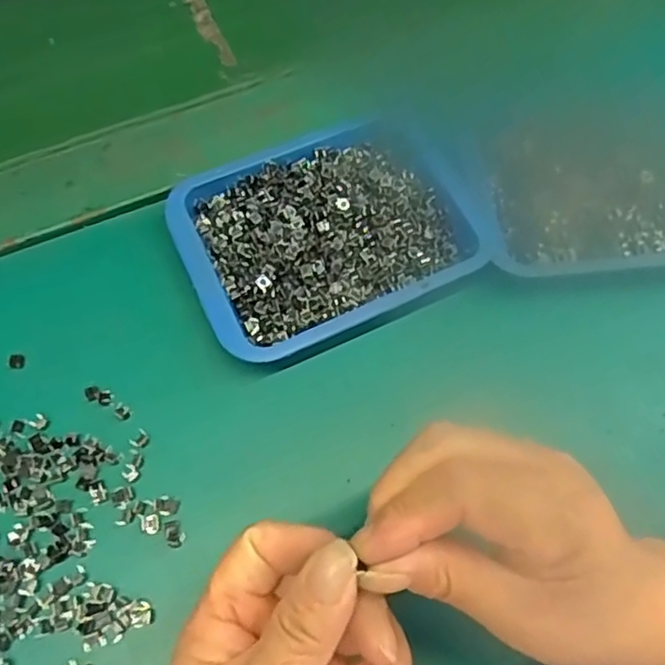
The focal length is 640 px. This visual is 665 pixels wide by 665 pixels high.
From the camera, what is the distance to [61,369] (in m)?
0.327

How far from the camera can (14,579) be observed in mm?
287

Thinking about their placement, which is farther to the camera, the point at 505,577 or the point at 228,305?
the point at 228,305

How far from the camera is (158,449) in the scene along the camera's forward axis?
1.034ft

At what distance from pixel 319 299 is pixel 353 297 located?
18mm

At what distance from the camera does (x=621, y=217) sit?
1.127 ft

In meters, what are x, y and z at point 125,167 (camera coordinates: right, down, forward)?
(-0.121, -0.097, 0.374)

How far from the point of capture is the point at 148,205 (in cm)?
36.6

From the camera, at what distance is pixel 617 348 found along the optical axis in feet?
1.113

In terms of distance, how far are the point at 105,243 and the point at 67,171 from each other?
5.2 cm

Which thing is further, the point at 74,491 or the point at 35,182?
the point at 35,182

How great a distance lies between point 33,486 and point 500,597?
0.220 meters

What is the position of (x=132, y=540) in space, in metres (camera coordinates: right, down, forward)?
(-0.093, 0.097, 0.296)

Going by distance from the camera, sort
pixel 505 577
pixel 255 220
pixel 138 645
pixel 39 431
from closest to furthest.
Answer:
pixel 505 577 → pixel 138 645 → pixel 39 431 → pixel 255 220

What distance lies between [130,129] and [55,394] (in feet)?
0.550

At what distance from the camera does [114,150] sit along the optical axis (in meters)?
0.378

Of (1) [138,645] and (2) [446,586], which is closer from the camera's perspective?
(2) [446,586]

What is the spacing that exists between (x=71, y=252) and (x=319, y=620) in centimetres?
24.8

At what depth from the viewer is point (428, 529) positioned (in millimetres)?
197

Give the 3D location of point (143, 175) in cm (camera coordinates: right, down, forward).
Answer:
(-11.1, -9.2, 37.3)

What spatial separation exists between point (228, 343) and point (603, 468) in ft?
0.663

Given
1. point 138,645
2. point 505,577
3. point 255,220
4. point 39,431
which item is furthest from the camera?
point 255,220

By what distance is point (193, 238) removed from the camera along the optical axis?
1.114 ft
